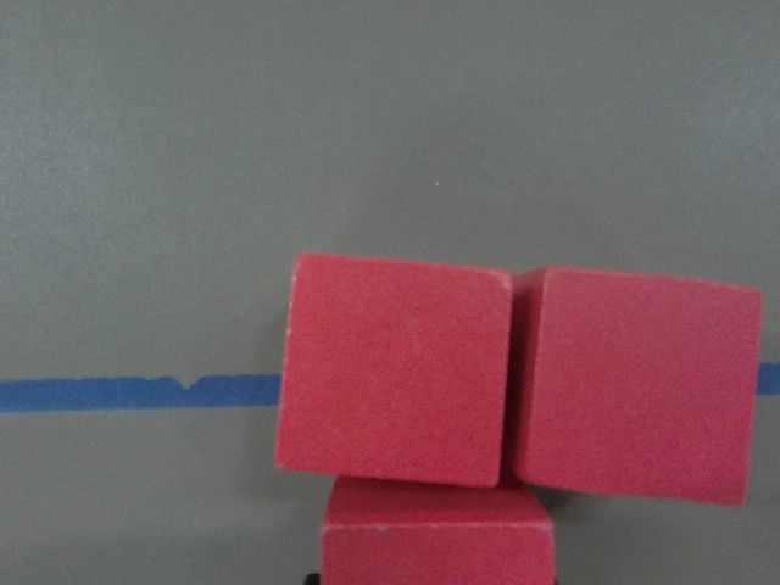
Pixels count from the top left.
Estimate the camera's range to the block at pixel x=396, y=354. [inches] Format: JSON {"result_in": 5.1}
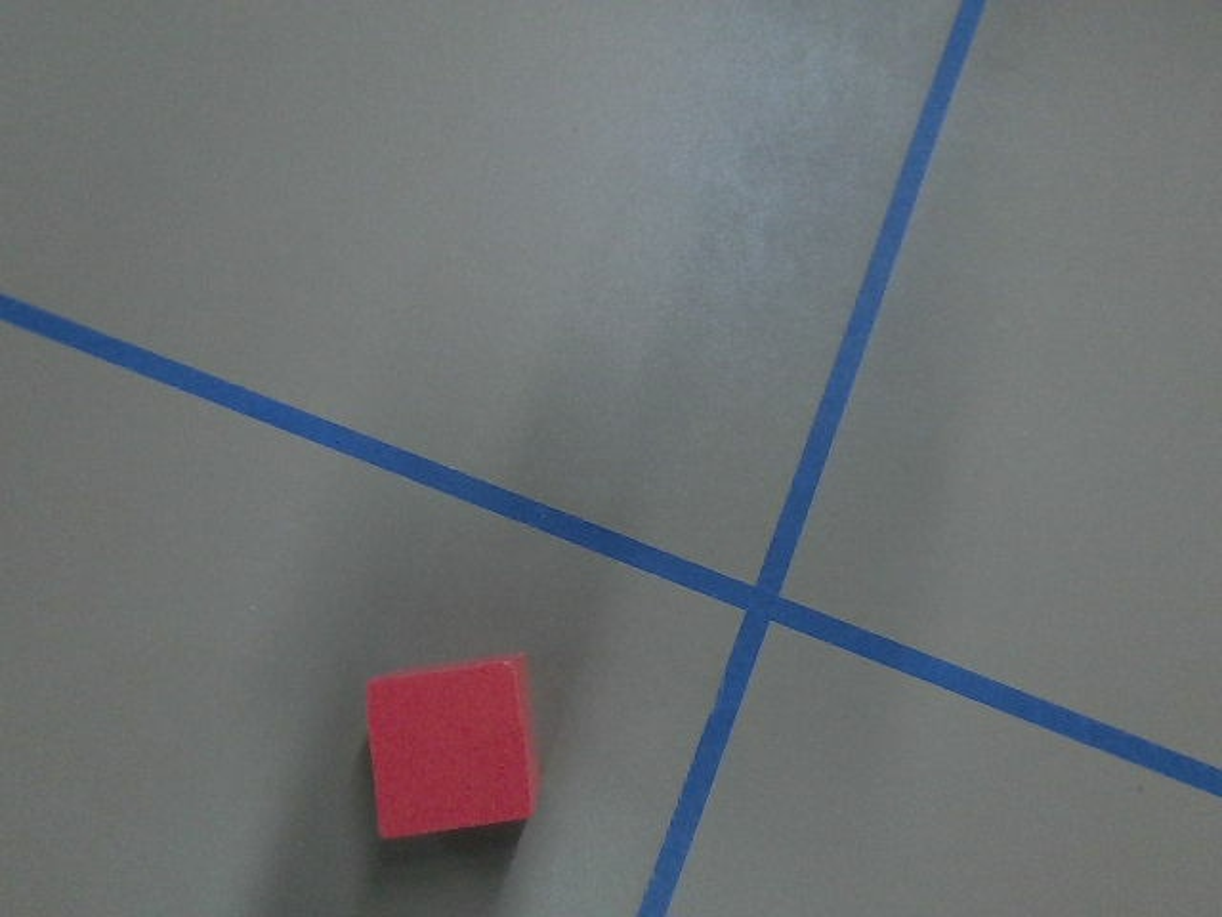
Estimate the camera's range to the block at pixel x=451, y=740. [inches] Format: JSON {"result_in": 11.4}
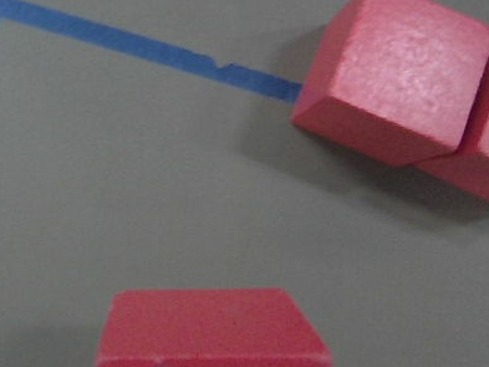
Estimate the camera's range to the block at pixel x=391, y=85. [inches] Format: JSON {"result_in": 8.1}
